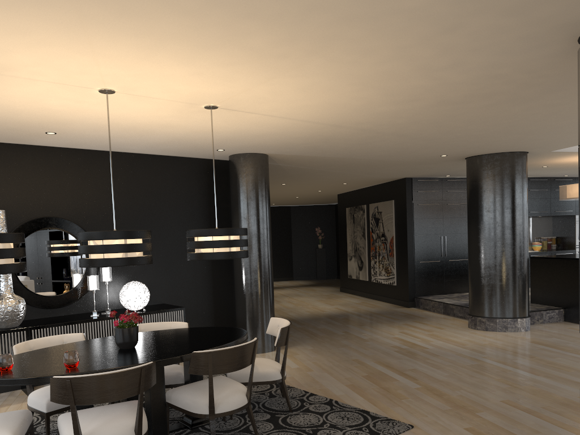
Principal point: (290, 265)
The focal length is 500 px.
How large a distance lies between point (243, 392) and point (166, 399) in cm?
60

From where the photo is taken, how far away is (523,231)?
7598mm

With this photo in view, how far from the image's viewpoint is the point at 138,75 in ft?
11.3

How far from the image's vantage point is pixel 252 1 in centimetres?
245

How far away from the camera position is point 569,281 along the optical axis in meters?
8.23

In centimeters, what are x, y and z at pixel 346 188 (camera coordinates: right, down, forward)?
(140, -190, 1231)

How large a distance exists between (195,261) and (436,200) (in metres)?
5.91

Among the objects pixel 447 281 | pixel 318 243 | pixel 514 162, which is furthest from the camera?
pixel 318 243

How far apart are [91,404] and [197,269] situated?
159 inches

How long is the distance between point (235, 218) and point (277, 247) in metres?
11.3

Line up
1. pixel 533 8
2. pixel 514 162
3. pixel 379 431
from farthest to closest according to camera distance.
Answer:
1. pixel 514 162
2. pixel 379 431
3. pixel 533 8

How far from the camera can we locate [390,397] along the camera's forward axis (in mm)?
4835

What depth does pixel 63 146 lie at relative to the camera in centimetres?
584

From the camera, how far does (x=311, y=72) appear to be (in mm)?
3526

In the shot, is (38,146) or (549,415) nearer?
(549,415)

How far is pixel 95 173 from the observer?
608cm

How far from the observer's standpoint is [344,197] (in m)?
13.5

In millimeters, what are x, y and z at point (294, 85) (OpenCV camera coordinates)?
(37, -1374, 3826)

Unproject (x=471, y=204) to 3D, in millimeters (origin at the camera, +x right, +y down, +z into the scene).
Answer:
(2866, -967, 7893)

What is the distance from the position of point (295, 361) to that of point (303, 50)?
4.17 meters

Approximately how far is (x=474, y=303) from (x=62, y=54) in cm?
682

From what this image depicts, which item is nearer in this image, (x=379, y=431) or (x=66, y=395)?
(x=66, y=395)

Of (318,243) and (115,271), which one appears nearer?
(115,271)
